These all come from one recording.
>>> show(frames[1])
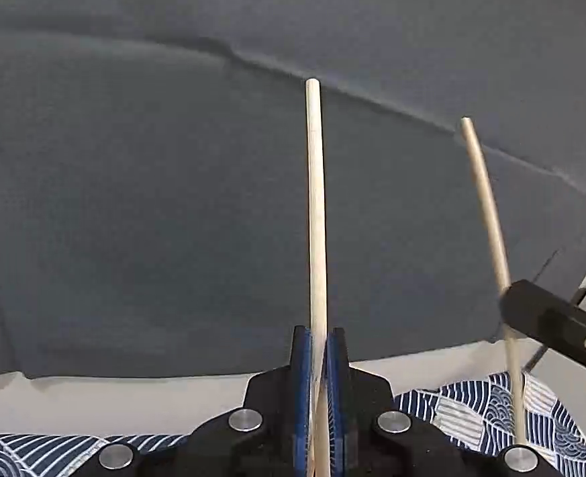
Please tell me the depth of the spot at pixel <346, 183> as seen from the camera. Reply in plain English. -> Somewhere near 331 millimeters.
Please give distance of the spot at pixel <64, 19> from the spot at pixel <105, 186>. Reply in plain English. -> About 114 millimeters.
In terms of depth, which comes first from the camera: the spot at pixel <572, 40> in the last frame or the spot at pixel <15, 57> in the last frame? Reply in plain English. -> The spot at pixel <15, 57> in the last frame, by the look of it.
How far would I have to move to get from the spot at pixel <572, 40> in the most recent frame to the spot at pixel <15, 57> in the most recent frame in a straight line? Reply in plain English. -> roughly 494 millimeters
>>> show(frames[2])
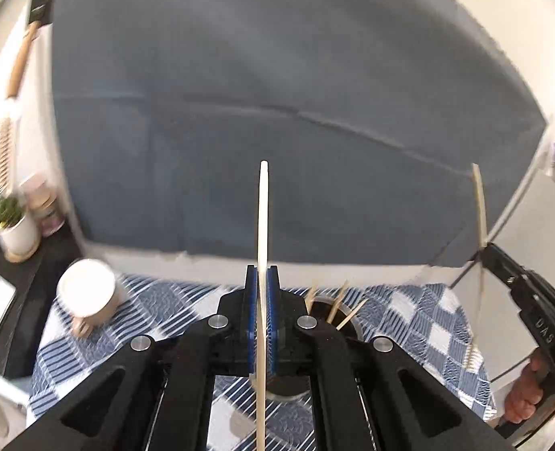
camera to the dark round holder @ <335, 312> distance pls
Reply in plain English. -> About 296 millimeters from the camera.
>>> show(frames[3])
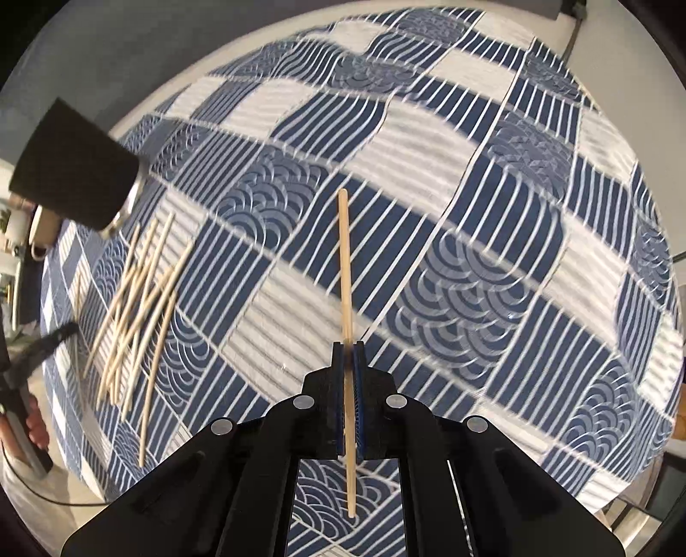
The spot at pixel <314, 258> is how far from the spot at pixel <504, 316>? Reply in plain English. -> That's roughly 113 millimeters.
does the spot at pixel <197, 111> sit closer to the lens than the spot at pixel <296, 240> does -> no
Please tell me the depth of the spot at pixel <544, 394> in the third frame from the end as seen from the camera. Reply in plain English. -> Approximately 567 millimeters.
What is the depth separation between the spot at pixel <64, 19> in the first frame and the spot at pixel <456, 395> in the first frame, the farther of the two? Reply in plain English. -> by 326 millimeters
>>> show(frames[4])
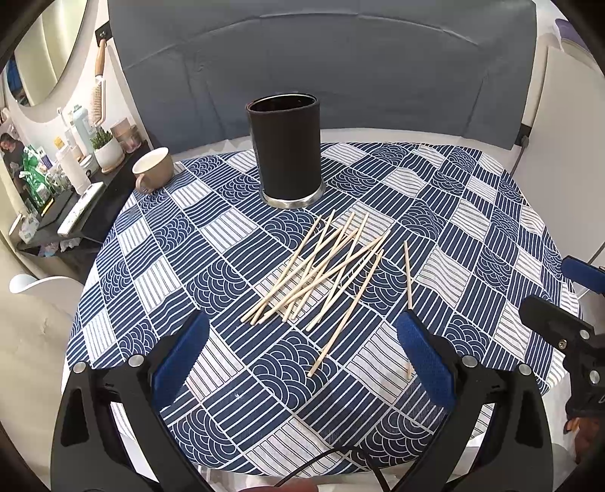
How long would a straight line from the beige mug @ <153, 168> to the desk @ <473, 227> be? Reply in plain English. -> approx 639 millimeters
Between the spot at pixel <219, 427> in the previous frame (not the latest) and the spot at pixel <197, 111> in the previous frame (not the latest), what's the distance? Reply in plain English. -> Around 308 millimeters, point to point.
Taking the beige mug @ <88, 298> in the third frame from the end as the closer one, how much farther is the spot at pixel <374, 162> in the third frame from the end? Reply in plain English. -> My estimate is 105 millimeters.
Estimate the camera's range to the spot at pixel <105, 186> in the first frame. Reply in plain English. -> Estimated at 256 millimeters.
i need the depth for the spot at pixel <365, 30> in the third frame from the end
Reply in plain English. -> I'd estimate 237 millimeters.
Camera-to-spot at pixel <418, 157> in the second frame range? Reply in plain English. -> It's roughly 388 millimeters from the lens.
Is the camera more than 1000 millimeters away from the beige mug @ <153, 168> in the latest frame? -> no
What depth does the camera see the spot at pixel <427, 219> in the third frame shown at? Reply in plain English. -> Around 142 millimeters.
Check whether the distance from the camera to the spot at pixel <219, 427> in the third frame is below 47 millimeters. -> no
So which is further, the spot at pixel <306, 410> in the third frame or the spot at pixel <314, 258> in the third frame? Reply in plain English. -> The more distant is the spot at pixel <314, 258> in the third frame.
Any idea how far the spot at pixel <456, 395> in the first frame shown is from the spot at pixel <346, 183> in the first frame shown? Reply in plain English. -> Somewhere around 366 millimeters.
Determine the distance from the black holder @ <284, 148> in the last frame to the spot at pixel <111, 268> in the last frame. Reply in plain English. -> They're about 378 millimeters apart.
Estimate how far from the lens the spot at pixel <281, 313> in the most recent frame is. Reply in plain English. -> Its depth is about 270 millimeters.
